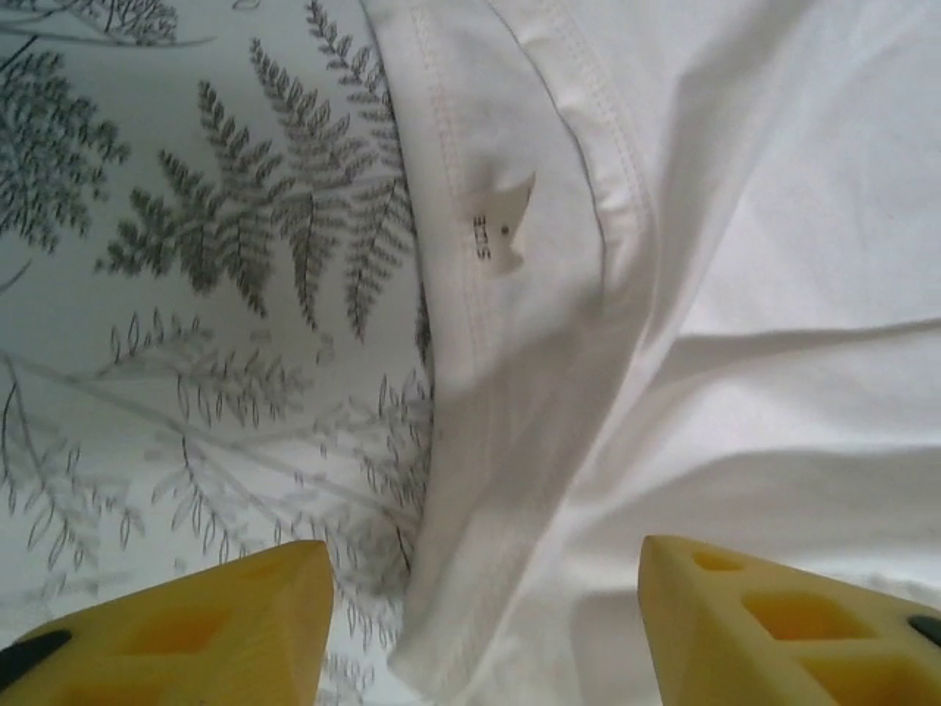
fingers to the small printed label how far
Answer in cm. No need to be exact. 10
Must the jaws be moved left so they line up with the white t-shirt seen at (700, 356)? No.
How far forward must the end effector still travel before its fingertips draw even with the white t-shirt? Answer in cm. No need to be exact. 9
